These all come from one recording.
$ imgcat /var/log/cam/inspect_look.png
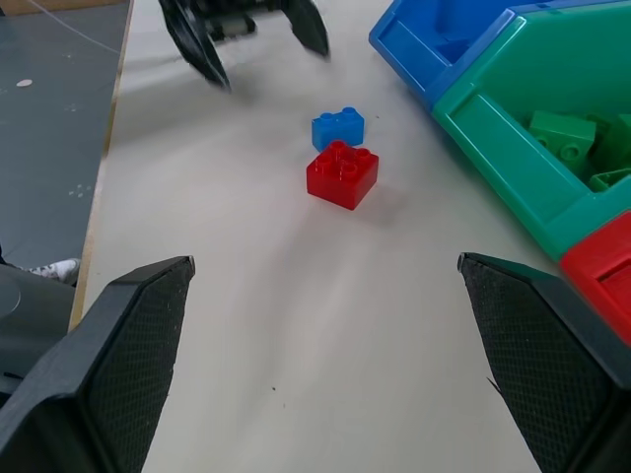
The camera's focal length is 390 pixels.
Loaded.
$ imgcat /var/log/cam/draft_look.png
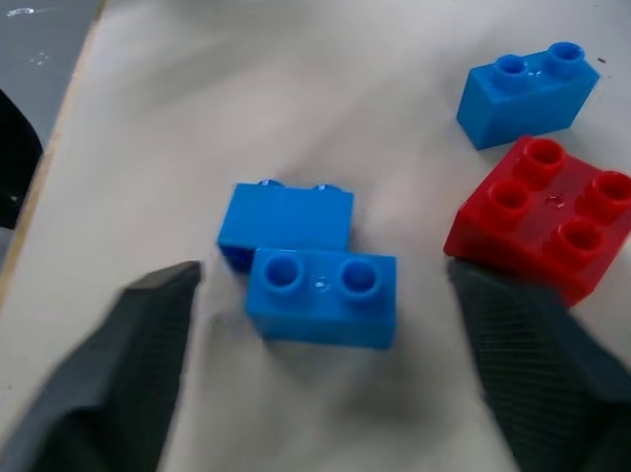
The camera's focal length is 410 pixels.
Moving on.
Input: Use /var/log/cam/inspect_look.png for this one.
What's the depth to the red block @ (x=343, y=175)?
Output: Maybe 21.2 cm.
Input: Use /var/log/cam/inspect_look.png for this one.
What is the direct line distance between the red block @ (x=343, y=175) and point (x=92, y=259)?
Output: That's roughly 14.2 cm.
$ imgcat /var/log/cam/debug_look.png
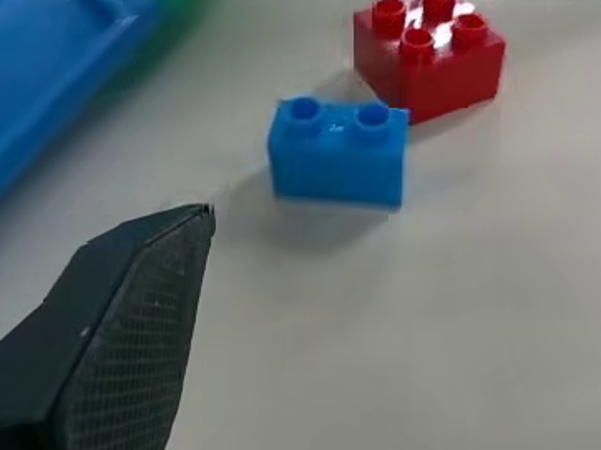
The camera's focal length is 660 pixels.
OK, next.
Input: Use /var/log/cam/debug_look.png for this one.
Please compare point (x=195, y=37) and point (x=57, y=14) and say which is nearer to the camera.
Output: Going with point (x=57, y=14).
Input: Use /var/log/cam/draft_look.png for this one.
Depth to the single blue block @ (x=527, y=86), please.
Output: 11.1 cm.
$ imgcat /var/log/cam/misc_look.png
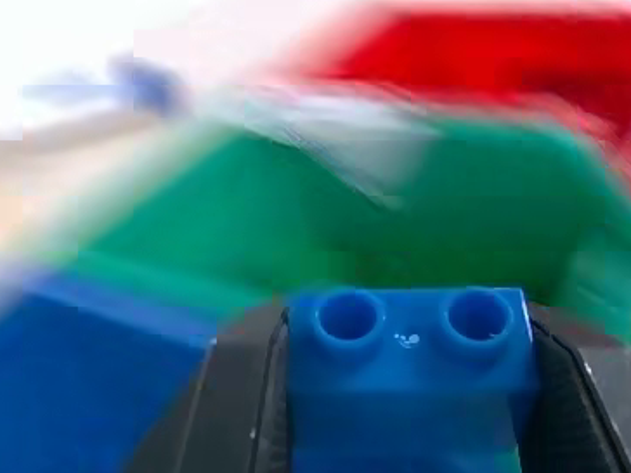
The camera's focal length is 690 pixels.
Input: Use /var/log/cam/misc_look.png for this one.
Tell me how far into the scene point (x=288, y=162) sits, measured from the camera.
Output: Roughly 27.2 cm from the viewpoint.
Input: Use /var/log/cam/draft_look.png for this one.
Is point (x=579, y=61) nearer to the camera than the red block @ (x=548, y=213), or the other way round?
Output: Pretty sure it's the red block @ (x=548, y=213).
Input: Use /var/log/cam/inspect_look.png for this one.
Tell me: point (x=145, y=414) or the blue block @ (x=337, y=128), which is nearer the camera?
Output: Point (x=145, y=414) is closer.
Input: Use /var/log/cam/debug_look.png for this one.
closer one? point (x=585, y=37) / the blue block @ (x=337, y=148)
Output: The blue block @ (x=337, y=148) is nearer.
